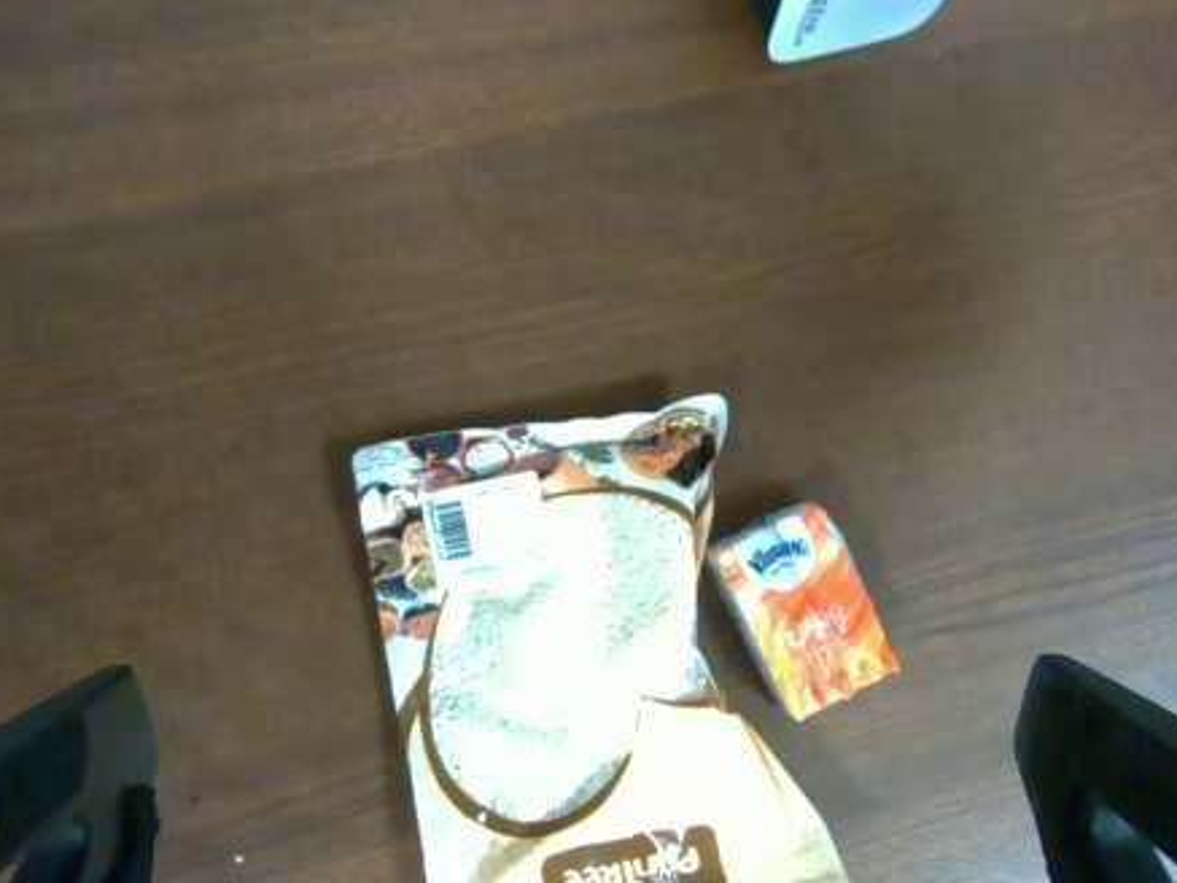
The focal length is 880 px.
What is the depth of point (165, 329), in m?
0.37
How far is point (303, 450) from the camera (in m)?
0.37
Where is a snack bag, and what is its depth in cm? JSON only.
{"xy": [593, 776], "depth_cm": 34.1}
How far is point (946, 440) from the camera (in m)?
0.40
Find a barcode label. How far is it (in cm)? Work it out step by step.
Location: (486, 515)
Endpoints: (428, 544), (537, 522)
Apparent size = sqrt((537 - 428)^2 + (544 - 522)^2) = 111 px
True size ≈ 4.5 cm
Depth = focal length * true size / apparent size = 880 * 4.5 / 111 = 35.7 cm
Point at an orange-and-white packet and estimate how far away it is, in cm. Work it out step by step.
Location: (785, 569)
Endpoints: (760, 521), (848, 696)
Apparent size = sqrt((848 - 760)^2 + (696 - 521)^2) = 196 px
True size ≈ 7.7 cm
Depth = focal length * true size / apparent size = 880 * 7.7 / 196 = 34.6 cm
